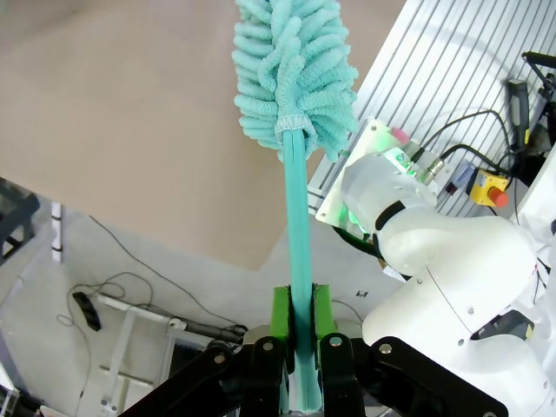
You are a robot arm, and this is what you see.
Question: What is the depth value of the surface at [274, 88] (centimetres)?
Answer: 13.3

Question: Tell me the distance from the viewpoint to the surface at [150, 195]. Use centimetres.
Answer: 47.0

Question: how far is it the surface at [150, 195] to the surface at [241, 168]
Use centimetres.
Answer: 15.2

